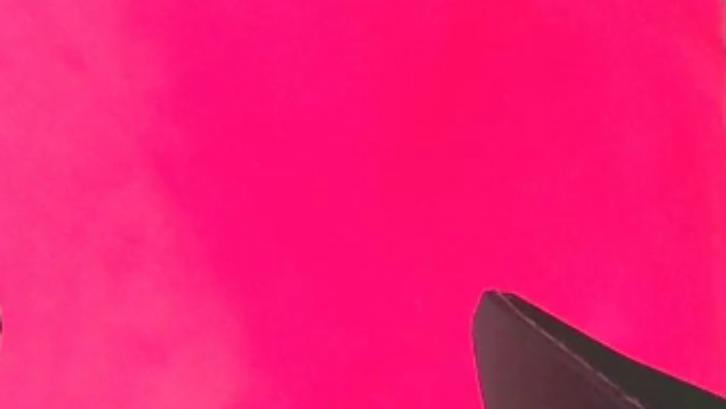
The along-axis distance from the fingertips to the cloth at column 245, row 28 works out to 188 mm.
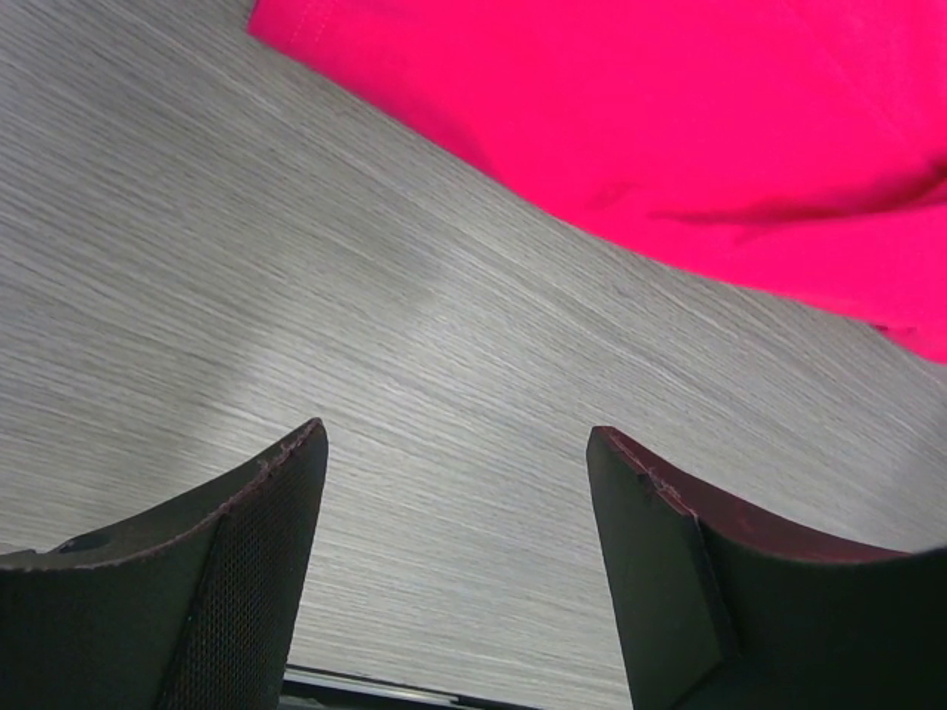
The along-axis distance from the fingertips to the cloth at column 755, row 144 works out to 174 mm.
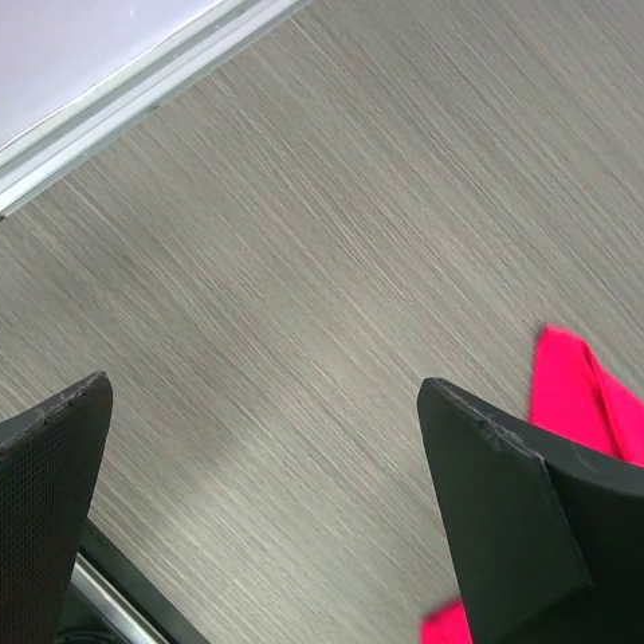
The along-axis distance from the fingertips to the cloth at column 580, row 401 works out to 141 mm.
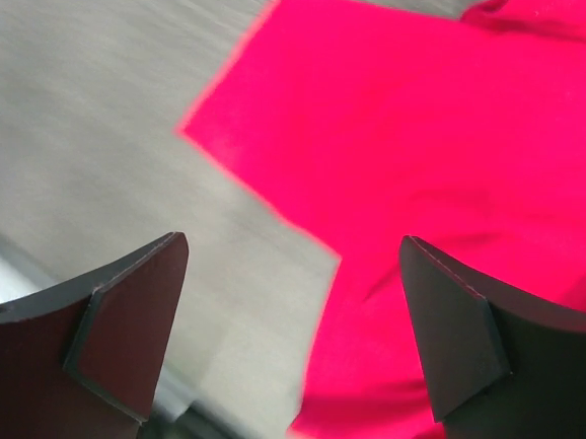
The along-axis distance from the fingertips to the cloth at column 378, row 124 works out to 82 mm.
